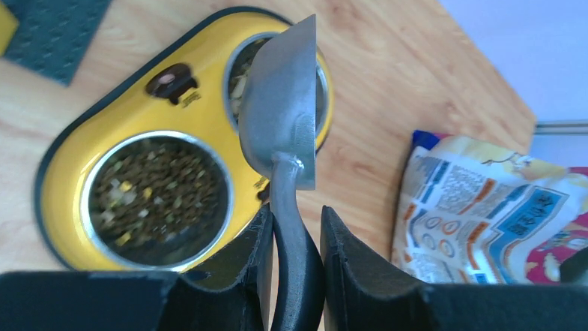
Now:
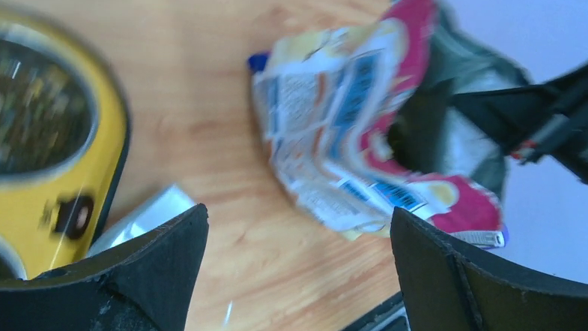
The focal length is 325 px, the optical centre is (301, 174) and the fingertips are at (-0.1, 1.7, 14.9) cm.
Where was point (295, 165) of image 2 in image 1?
[435, 238]
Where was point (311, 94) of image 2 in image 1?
[473, 190]
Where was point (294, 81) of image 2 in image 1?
[463, 173]
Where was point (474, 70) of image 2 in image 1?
out of view
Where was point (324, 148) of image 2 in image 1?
[483, 241]
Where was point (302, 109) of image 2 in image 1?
[460, 197]
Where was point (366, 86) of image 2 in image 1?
[541, 215]
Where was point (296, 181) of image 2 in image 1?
[420, 248]
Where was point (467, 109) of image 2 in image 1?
out of view
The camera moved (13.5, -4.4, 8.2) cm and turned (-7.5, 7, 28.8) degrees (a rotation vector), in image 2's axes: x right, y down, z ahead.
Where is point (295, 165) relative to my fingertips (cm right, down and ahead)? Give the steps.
Same point in image 1: (435, 238)
Lens distortion: small
Without the rotation = (435, 238) rotated by (7.5, -7, -28.8) degrees = (395, 135)
Disparity in x = 395 - 295 = 100 px
Pixels from centre = 395 - 301 = 94 px
Depth = (focal length * move right - pixels from centre * move ahead) / disparity = (325 * 13.5 - 94 * 8.2) / 100 = (4387.5 - 770.8) / 100 = 3616.7 / 100 = 36.2 cm
Right of the camera = (x - centre x) * depth / focal length = (295 - 301) * 36.2 / 325 = -0.7 cm
Down from the camera = (y - centre y) * depth / focal length = (165 - 174) * 36.2 / 325 = -1.0 cm
From the fingertips = (right, down, depth) - fingertips = (-0.7, -1.0, 36.2) - (-0.1, 1.7, 14.9) = (-0.6, -2.7, 21.3) cm
Would closing now pinch that exact spot? no
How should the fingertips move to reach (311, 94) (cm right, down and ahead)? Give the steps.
Same point in image 1: (473, 190)
Lens distortion: small
Without the rotation = (473, 190) rotated by (7.5, -7, -28.8) degrees = (406, 77)
Disparity in x = 406 - 311 = 95 px
Pixels from centre = 406 - 301 = 105 px
Depth = (focal length * move right - pixels from centre * move ahead) / disparity = (325 * 13.5 - 105 * 8.2) / 95 = (4387.5 - 861) / 95 = 3526.5 / 95 = 37.1 cm
Right of the camera = (x - centre x) * depth / focal length = (311 - 301) * 37.1 / 325 = 1.1 cm
Down from the camera = (y - centre y) * depth / focal length = (94 - 174) * 37.1 / 325 = -9.1 cm
From the fingertips = (right, down, depth) - fingertips = (1.1, -9.1, 37.1) - (-0.1, 1.7, 14.9) = (1.2, -10.8, 22.2) cm
Would closing now pinch that exact spot? no
